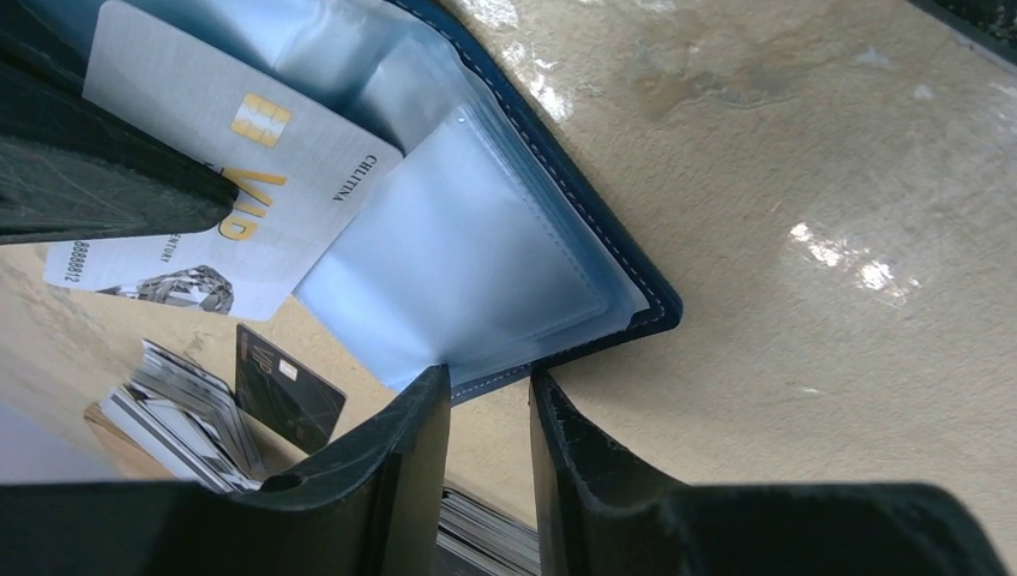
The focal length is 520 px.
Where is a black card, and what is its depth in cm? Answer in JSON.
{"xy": [284, 395], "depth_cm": 23.3}
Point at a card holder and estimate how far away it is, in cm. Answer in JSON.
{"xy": [485, 275], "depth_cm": 12.1}
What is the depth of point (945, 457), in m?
0.111
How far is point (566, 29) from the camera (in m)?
0.088
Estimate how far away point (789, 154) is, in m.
0.086
